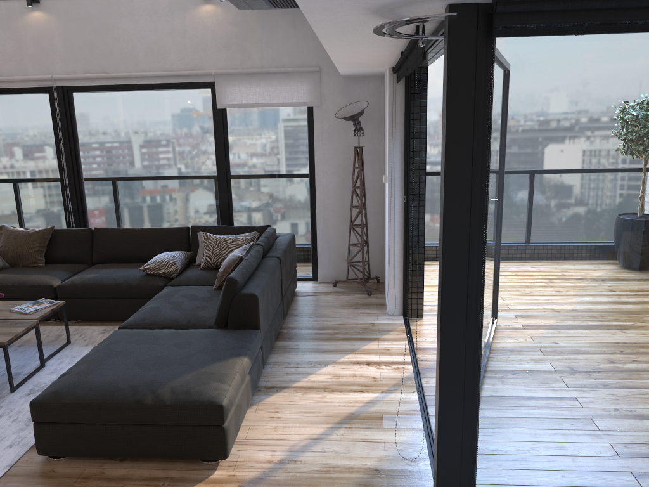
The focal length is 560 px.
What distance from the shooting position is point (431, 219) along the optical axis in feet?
22.2

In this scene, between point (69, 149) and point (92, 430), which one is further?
point (69, 149)

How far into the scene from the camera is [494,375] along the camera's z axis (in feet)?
7.36

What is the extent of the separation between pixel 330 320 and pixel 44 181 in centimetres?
349

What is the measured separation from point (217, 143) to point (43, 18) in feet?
6.71

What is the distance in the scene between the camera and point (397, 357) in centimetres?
402

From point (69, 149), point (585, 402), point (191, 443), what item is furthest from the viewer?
point (69, 149)

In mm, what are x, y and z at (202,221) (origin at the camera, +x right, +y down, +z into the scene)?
(-1287, -322, 5927)

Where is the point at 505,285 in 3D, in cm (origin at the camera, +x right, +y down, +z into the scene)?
(69, 13, 215)

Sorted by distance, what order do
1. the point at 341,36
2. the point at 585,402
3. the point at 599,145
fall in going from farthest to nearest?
1. the point at 341,36
2. the point at 585,402
3. the point at 599,145

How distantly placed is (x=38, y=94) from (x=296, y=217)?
2.91m

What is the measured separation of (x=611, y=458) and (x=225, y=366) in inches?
75.0

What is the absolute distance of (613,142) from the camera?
2.00 metres

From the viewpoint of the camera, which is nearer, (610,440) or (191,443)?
(610,440)

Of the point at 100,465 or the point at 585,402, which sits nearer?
the point at 585,402

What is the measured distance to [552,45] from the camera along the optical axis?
1944mm

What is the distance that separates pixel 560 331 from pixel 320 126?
381 cm

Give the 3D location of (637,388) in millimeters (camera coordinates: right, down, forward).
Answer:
(1232, 536, 2214)

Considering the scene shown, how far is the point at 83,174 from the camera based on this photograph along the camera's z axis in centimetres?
590

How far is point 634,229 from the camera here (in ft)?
6.79

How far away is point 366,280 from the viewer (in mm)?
5657

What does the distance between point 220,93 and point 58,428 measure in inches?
143

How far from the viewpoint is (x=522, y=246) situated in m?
2.11
